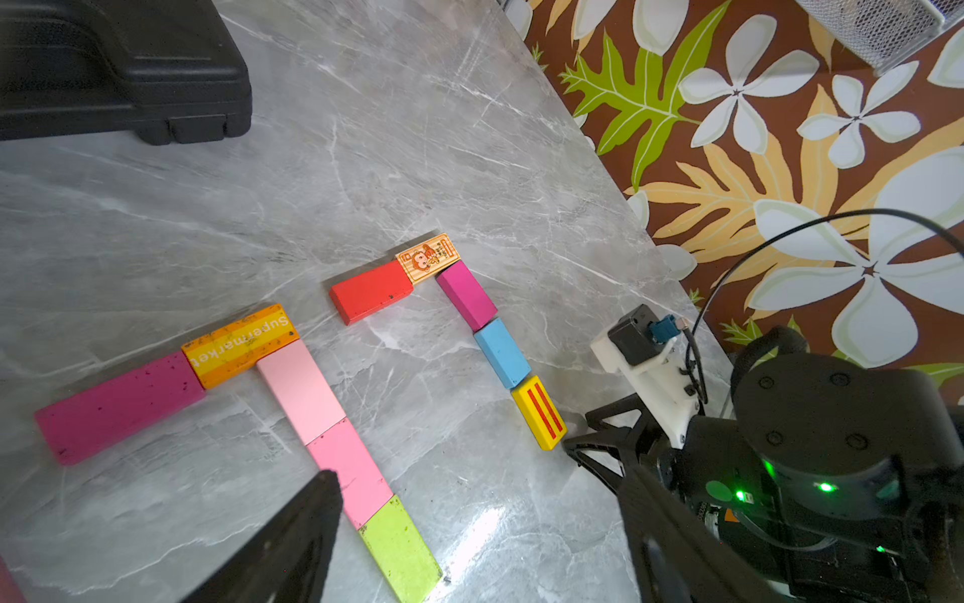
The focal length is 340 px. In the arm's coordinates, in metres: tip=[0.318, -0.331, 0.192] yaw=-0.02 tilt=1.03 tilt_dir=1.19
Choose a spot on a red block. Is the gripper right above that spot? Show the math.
Red block: at (373, 290)
Going straight down, the gripper lands at: (356, 483)
Gap right in the picture ≈ -0.008 m, ignoring height (the point only appears right of the landing spot because of the viewpoint)
Gap up in the picture ≈ 0.130 m
Picture right, in the arm's axes = (cos(yaw), sin(yaw)) = (cos(-0.02), sin(-0.02)) = (1.000, -0.020)
Picture up, in the arm's axes = (-sin(yaw), cos(yaw)) = (0.020, 1.000)
Move = gap right · picture right + gap up · picture up = -0.008 · (1.000, -0.020) + 0.130 · (0.020, 1.000) = (-0.005, 0.130) m
Goal = tip + move = (0.318, -0.331) + (-0.005, 0.130) = (0.313, -0.201) m
Length of the move = √((-0.005)² + 0.130²) = 0.130 m
Lined up (within 0.02 m)? 0.130 ≥ 0.02, so no
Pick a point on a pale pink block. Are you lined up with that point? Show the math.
Pale pink block: at (339, 453)
Going straight down, the gripper lands at: (356, 483)
Gap right in the picture ≈ -0.013 m
Gap up in the picture ≈ 0.017 m
Picture right, in the arm's axes = (cos(yaw), sin(yaw)) = (cos(-0.02), sin(-0.02)) = (1.000, -0.020)
Picture up, in the arm's axes = (-sin(yaw), cos(yaw)) = (0.020, 1.000)
Move = gap right · picture right + gap up · picture up = -0.013 · (1.000, -0.020) + 0.017 · (0.020, 1.000) = (-0.013, 0.017) m
Goal = tip + move = (0.318, -0.331) + (-0.013, 0.017) = (0.305, -0.314) m
Length of the move = √((-0.013)² + 0.017²) = 0.021 m
Lined up (within 0.02 m)? 0.021 ≥ 0.02, so no
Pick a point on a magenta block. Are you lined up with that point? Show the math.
Magenta block: at (88, 421)
Going straight down, the gripper lands at: (356, 483)
Gap right in the picture ≈ -0.138 m
Gap up in the picture ≈ 0.027 m
Picture right, in the arm's axes = (cos(yaw), sin(yaw)) = (cos(-0.02), sin(-0.02)) = (1.000, -0.020)
Picture up, in the arm's axes = (-sin(yaw), cos(yaw)) = (0.020, 1.000)
Move = gap right · picture right + gap up · picture up = -0.138 · (1.000, -0.020) + 0.027 · (0.020, 1.000) = (-0.137, 0.030) m
Goal = tip + move = (0.318, -0.331) + (-0.137, 0.030) = (0.181, -0.301) m
Length of the move = √((-0.137)² + 0.030²) = 0.140 m
Lined up (within 0.02 m)? 0.140 ≥ 0.02, so no
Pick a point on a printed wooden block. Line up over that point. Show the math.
Printed wooden block: at (226, 353)
Going straight down, the gripper lands at: (356, 483)
Gap right in the picture ≈ -0.089 m
Gap up in the picture ≈ 0.069 m
Picture right, in the arm's axes = (cos(yaw), sin(yaw)) = (cos(-0.02), sin(-0.02)) = (1.000, -0.020)
Picture up, in the arm's axes = (-sin(yaw), cos(yaw)) = (0.020, 1.000)
Move = gap right · picture right + gap up · picture up = -0.089 · (1.000, -0.020) + 0.069 · (0.020, 1.000) = (-0.088, 0.071) m
Goal = tip + move = (0.318, -0.331) + (-0.088, 0.071) = (0.230, -0.260) m
Length of the move = √((-0.088)² + 0.071²) = 0.113 m
Lined up to begin with (within 0.02 m)? 0.113 ≥ 0.02, so no
